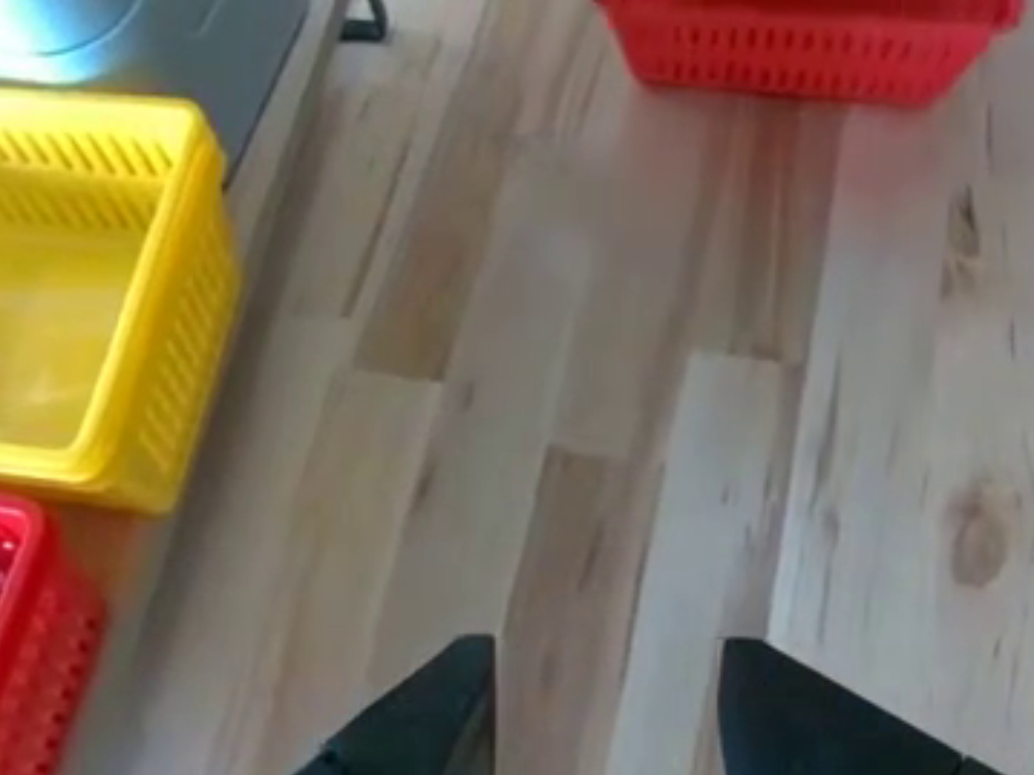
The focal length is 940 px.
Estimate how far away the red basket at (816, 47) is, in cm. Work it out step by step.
Physical size ≈ 13.8 cm
Edges: (623, 50), (983, 50)
Size in the image = 983 - 623 = 360 px
Depth = focal length × physical size / size in the image = 940 × 13.8 / 360 = 36.0 cm
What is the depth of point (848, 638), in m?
0.310
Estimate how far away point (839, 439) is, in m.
0.334
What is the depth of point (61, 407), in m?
0.319
